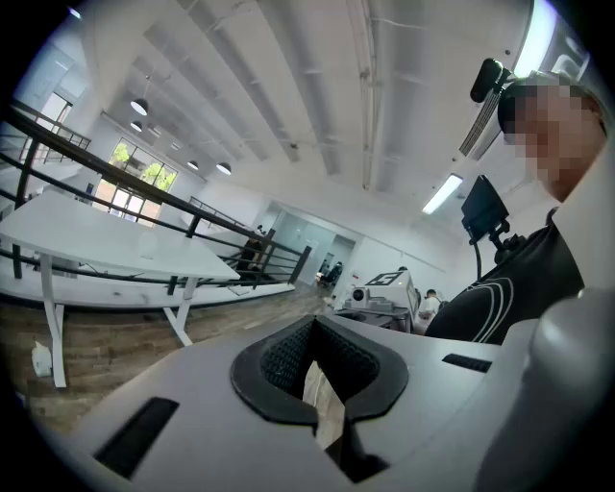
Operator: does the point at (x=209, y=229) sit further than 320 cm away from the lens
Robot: Yes
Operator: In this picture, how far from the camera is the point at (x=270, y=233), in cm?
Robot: 509.7
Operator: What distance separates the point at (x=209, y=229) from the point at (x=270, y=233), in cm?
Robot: 348.1
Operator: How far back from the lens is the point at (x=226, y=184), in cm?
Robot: 637.8
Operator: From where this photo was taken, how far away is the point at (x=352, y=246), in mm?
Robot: 6617
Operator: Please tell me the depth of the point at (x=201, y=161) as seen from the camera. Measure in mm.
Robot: 6012
